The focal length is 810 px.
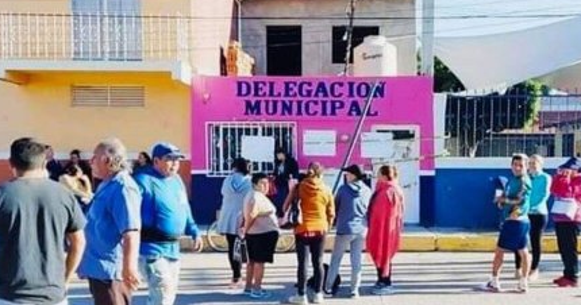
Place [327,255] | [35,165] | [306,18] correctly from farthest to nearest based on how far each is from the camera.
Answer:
[306,18] → [327,255] → [35,165]

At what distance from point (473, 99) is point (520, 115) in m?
1.10

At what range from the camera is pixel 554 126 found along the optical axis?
2013cm

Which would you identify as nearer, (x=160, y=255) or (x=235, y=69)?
(x=160, y=255)

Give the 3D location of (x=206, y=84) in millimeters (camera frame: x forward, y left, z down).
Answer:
(17847, 1854, -1497)

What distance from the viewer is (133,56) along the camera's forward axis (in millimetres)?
18040

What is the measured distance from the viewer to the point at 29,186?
4.61m

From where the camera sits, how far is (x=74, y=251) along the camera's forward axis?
4870 mm

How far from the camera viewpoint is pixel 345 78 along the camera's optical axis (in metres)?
17.8

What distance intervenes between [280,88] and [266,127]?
0.90 metres

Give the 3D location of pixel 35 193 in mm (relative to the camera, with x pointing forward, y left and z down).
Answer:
(4619, 1462, 236)

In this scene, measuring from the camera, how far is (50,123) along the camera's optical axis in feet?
59.7

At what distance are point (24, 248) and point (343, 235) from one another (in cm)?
570

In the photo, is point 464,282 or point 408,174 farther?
point 408,174

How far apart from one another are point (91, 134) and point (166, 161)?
11963 millimetres

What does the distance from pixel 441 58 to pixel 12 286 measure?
17.4m

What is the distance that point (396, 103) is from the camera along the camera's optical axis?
58.4ft

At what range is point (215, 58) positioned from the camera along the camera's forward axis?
21.1 meters

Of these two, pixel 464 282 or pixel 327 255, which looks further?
pixel 327 255

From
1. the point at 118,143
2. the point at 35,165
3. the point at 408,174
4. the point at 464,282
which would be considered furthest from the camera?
the point at 408,174

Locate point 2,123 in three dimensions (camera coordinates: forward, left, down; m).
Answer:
(18.24, 6.53, -0.66)

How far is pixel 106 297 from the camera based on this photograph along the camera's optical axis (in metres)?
5.72

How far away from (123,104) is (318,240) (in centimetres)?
975
